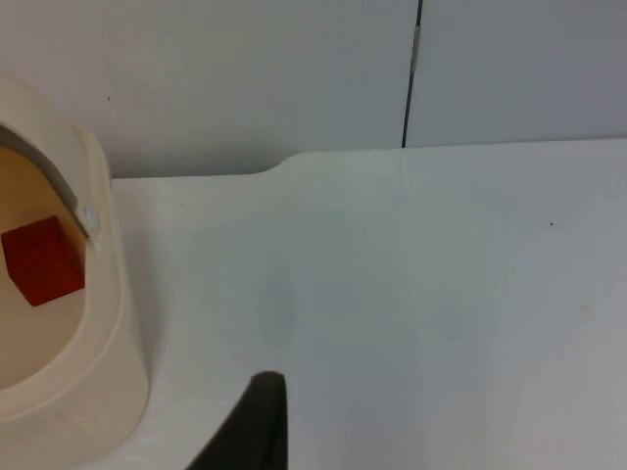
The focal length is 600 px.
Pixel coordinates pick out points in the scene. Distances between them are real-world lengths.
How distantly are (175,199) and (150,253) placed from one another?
6.9cm

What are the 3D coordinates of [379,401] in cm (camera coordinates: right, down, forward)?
(5.2, 11.6, 46.4)

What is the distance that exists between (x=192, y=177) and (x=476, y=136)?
300mm

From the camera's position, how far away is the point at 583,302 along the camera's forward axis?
1.679ft

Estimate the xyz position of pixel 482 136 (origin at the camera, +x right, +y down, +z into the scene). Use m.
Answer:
(0.178, -0.121, 0.629)

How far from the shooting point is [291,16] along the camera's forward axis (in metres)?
0.511

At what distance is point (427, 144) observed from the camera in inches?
25.01

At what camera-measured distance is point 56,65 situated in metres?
0.546

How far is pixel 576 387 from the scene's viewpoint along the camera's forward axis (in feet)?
1.527

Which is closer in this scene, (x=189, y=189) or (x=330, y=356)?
(x=330, y=356)

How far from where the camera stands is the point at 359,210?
58.6cm

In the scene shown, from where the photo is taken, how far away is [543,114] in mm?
606

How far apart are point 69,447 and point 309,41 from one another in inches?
14.91

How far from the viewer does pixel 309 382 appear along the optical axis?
47.6cm

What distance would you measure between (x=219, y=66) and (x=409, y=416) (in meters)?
0.349

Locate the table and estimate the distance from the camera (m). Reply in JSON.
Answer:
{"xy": [410, 293], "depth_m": 0.524}

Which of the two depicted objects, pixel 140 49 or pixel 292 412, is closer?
pixel 292 412

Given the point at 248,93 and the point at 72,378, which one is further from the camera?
the point at 248,93
